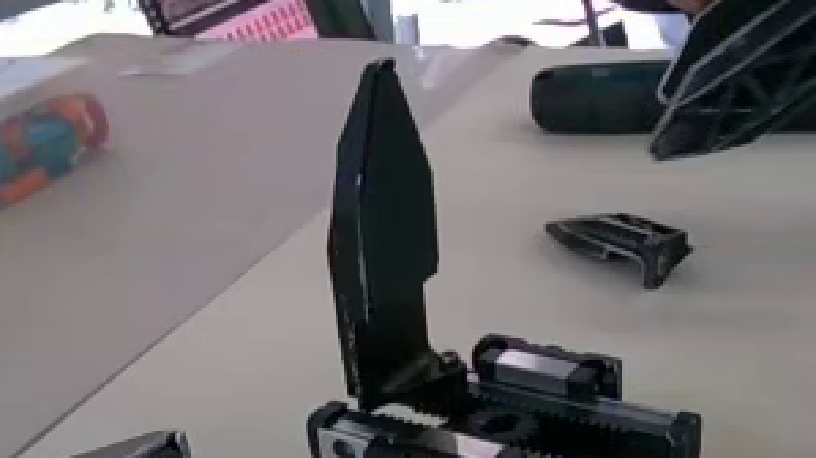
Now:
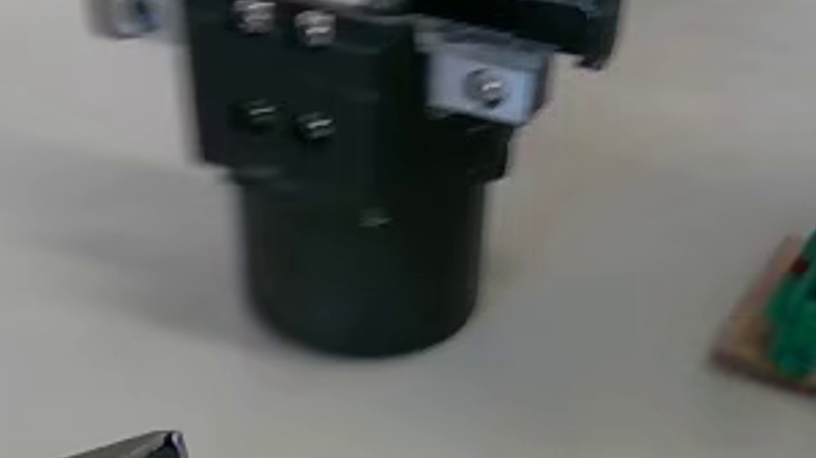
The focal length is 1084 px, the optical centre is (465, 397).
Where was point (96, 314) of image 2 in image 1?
out of view
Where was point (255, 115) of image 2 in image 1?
out of view
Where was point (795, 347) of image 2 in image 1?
out of view
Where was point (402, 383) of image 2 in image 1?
out of view
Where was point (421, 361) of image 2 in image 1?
out of view
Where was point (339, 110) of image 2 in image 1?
out of view
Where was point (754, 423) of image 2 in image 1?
out of view
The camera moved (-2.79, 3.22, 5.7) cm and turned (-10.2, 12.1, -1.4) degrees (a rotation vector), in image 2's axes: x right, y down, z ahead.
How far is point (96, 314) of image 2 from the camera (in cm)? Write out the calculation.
Match in image 1: out of view, so can't triangulate
Depth ≈ 22.7 cm
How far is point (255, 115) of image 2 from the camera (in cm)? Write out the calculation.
Match in image 1: out of view, so can't triangulate
Depth ≈ 18.1 cm
